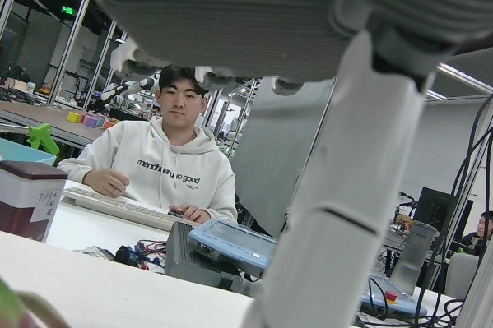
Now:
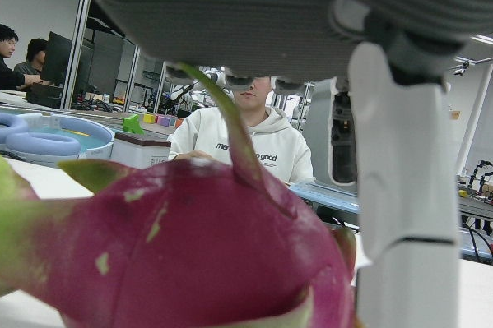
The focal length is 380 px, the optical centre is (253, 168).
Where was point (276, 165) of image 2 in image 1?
[198, 188]
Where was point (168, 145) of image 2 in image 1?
[63, 176]
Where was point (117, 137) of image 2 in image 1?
[1, 167]
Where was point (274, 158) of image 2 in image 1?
[197, 180]
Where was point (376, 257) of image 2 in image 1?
on the gripper
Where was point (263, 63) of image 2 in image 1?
on the gripper
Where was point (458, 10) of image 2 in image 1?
on the gripper
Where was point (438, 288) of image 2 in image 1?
out of view
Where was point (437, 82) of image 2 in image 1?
on the gripper
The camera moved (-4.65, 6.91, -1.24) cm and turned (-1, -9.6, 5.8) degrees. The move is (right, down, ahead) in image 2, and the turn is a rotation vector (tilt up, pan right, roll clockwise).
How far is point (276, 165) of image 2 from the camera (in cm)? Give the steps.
In image 1: (198, 188)
Lens distortion: small
Without the rotation = (198, 188) rotated by (1, 9.6, -5.8) degrees = (264, 183)
Shift in y = 183 - 165 = 18 px
Pixels from centre = 183 - 168 = 15 px
Depth = (focal length * move down - pixels from centre * move ahead) / shift = (380 * 6.91 - 15 * (-1.24)) / 18 = (2625.8 - (-18.6)) / 18 = 2644.4 / 18 = 146.9 cm
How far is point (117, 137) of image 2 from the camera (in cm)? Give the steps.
In image 1: (1, 167)
Lens distortion: small
Without the rotation = (1, 167) rotated by (1, 9.6, -5.8) degrees = (85, 181)
Shift in y = 181 - 137 = 44 px
Pixels from centre = 181 - 168 = 13 px
Depth = (focal length * move down - pixels from centre * move ahead) / shift = (380 * 6.91 - 13 * (-1.24)) / 44 = (2625.8 - (-16.12)) / 44 = 2641.92 / 44 = 60.0 cm
